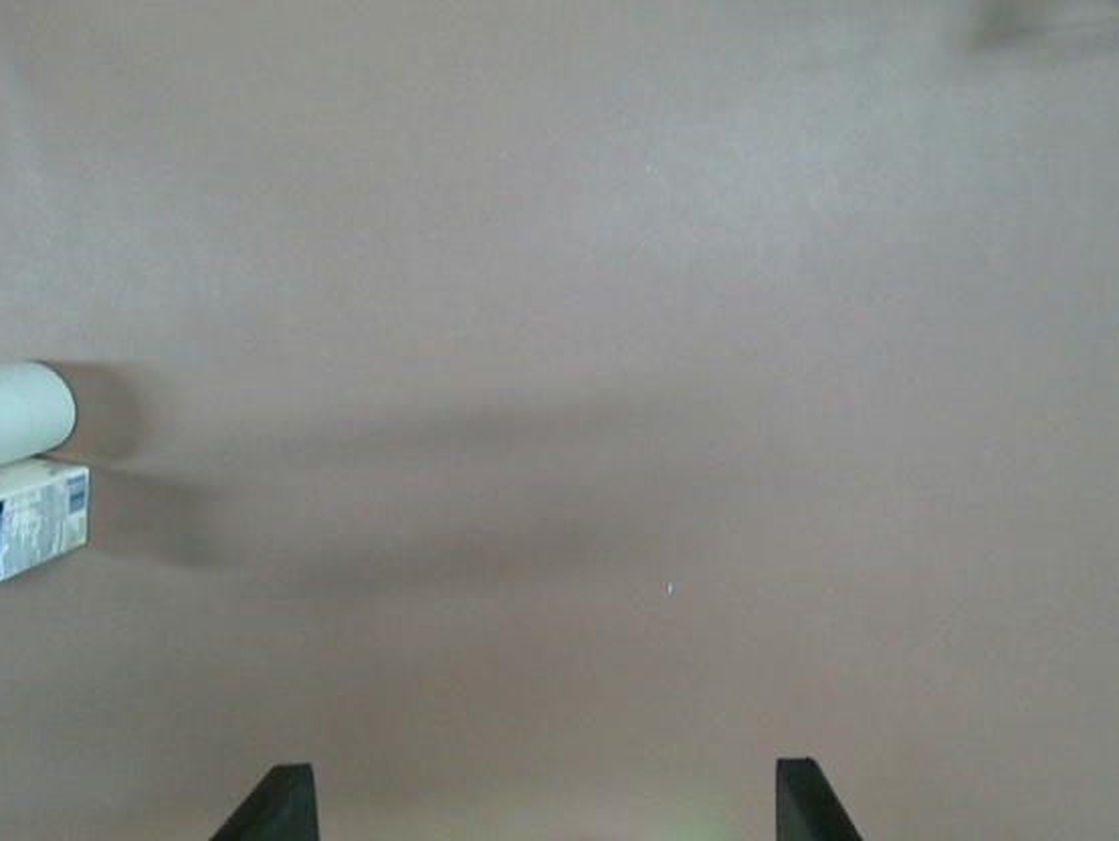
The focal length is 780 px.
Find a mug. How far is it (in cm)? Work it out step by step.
Pixel: (9, 415)
Opposite edges: (5, 365), (15, 461)
Apparent size = sqrt((15 - 5)^2 + (461 - 365)^2) = 97 px
Real size: about 7.5 cm
Depth = focal length * real size / apparent size = 780 * 7.5 / 97 = 60.3 cm
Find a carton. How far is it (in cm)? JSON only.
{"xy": [11, 526], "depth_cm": 58.3}
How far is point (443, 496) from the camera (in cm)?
65.4
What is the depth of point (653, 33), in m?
0.550
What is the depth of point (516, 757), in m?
0.718
